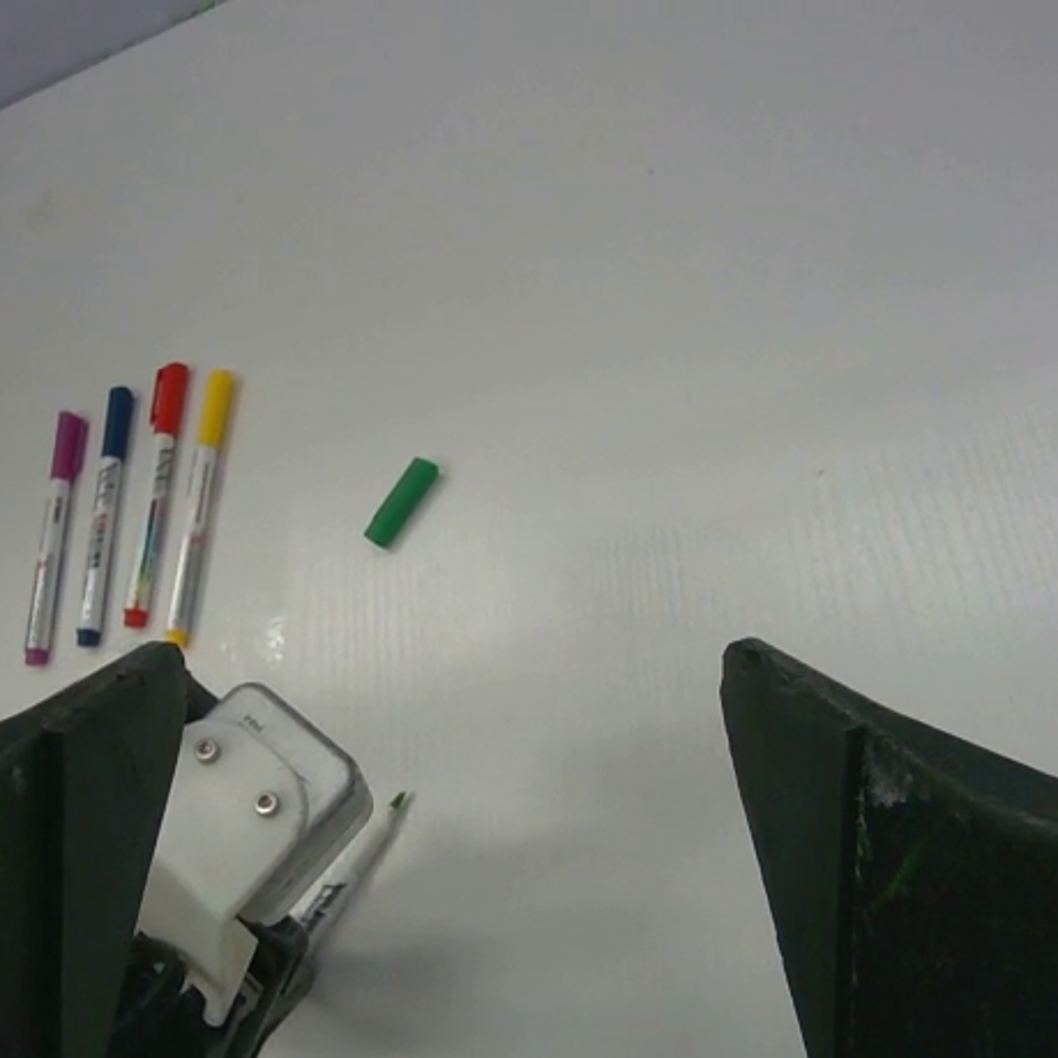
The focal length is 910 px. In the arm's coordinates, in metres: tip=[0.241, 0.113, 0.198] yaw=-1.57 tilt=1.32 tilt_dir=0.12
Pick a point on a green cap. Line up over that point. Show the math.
Green cap: pixel (420, 478)
Where the gripper would land: (687, 805)
Error right in the picture ≈ -0.095 m
Error up in the picture ≈ 0.140 m
Picture right, in the arm's axes = (cos(yaw), sin(yaw)) = (cos(-1.57), sin(-1.57)) = (0.001, -1.000)
Picture up, in the arm's axes = (-sin(yaw), cos(yaw)) = (1.000, 0.001)
Move = error right × picture right + error up × picture up = -0.095 × (0.001, -1.000) + 0.140 × (1.000, 0.001) = (0.140, 0.095) m
New position = tip + move = (0.241, 0.113) + (0.140, 0.095) = (0.381, 0.208) m
Length of the move = √(0.140² + 0.095²) = 0.169 m
Lined up already (within 0.02 m)? 0.169 ≥ 0.02, so no
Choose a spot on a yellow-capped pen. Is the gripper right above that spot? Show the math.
Yellow-capped pen: pixel (220, 381)
Where the gripper would land: (687, 805)
Error right in the picture ≈ -0.207 m
Error up in the picture ≈ 0.218 m
Picture right, in the arm's axes = (cos(yaw), sin(yaw)) = (cos(-1.57), sin(-1.57)) = (0.001, -1.000)
Picture up, in the arm's axes = (-sin(yaw), cos(yaw)) = (1.000, 0.001)
Move = error right × picture right + error up × picture up = -0.207 × (0.001, -1.000) + 0.218 × (1.000, 0.001) = (0.218, 0.207) m
New position = tip + move = (0.241, 0.113) + (0.218, 0.207) = (0.459, 0.320) m
Length of the move = √(0.218² + 0.207²) = 0.301 m
Lined up (within 0.02 m)? 0.301 ≥ 0.02, so no
